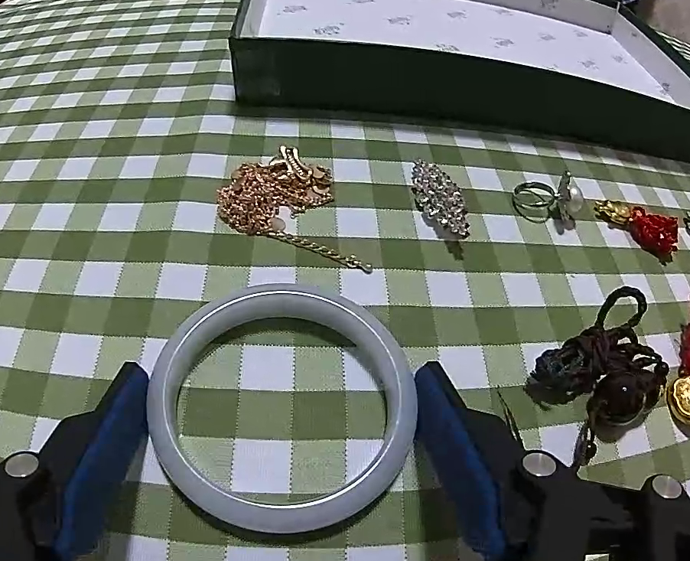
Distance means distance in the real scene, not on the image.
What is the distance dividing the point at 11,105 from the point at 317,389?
0.734 feet

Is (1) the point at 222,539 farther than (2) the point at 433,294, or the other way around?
(2) the point at 433,294

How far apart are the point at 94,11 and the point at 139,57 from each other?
0.115 meters

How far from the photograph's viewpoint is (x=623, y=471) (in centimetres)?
12.0

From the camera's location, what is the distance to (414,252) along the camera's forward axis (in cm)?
16.4

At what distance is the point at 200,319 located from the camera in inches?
5.05

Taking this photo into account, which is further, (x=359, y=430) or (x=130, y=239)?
(x=130, y=239)

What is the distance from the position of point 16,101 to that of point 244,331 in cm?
19.7

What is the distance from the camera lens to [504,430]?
88 millimetres

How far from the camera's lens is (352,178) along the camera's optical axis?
0.602 feet

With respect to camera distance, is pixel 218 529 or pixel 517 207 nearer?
pixel 218 529

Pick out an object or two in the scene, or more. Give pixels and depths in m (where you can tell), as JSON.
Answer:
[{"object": "dark cord pendant", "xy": [608, 362]}, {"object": "shallow dark green box", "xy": [475, 86], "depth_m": 0.200}, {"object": "gold chain", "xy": [275, 202]}, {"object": "red tassel charm", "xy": [647, 227], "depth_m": 0.179}, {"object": "crystal brooch", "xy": [440, 198], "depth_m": 0.171}, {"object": "pale grey bangle", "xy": [283, 511]}]

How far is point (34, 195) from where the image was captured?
0.521 ft

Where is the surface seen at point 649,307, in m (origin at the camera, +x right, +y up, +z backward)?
(0.124, -0.012, -0.161)

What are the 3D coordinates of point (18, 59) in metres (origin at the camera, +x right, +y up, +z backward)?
(-0.212, 0.146, -0.231)

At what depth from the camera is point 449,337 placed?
0.473 ft

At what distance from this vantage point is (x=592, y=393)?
134mm
